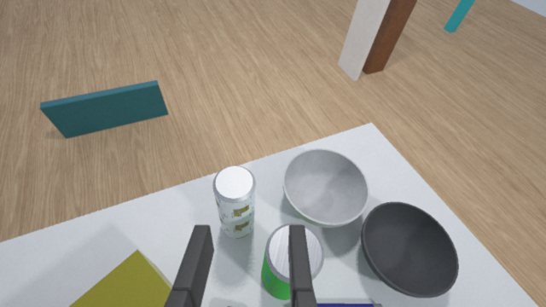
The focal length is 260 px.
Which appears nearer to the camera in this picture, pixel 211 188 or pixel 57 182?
pixel 211 188

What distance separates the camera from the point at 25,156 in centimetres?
142.0

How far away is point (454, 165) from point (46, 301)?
194.2 centimetres

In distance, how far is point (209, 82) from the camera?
75.69 inches

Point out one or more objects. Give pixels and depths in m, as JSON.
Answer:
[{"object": "can", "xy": [281, 261], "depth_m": 0.273}, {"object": "bowl", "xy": [325, 188], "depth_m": 0.469}]

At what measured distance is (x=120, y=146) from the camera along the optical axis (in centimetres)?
151.1

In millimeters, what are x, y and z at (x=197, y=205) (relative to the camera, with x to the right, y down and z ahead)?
(-128, 89, 433)

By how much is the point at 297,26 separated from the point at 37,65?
2179 millimetres

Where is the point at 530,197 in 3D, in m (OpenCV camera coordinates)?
(1.528, 0.261, 1.519)

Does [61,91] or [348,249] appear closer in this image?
[348,249]

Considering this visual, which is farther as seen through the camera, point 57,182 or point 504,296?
point 57,182

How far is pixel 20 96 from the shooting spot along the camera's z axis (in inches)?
66.36

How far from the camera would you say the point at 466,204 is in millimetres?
1456

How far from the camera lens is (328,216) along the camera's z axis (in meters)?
0.434

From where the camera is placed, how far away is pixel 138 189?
135.3 centimetres

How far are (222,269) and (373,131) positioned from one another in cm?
41.8

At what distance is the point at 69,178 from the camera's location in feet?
4.462

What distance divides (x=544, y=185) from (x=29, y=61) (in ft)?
11.870
